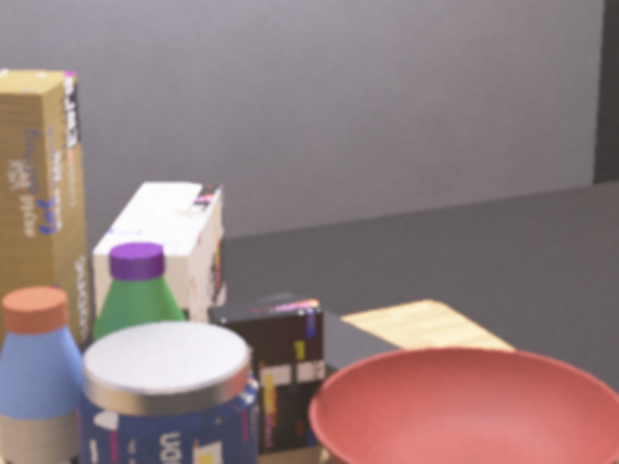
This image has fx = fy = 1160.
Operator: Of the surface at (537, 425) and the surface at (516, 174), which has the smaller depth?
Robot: the surface at (537, 425)
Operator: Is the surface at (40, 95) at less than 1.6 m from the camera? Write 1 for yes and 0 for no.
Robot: 1
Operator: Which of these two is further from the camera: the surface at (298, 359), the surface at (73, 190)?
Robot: the surface at (73, 190)
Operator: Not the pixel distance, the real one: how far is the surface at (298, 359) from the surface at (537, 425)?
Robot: 0.153 m
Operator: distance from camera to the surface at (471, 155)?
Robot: 1.367 m
